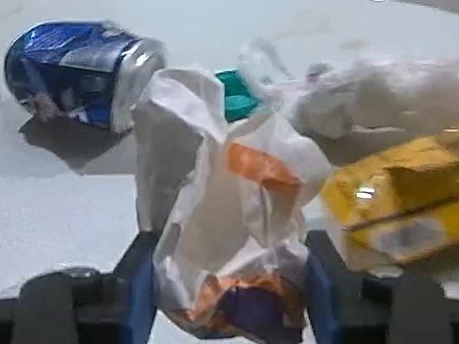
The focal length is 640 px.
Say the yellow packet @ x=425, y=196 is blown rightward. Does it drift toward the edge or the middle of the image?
the edge
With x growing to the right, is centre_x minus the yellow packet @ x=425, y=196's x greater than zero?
no
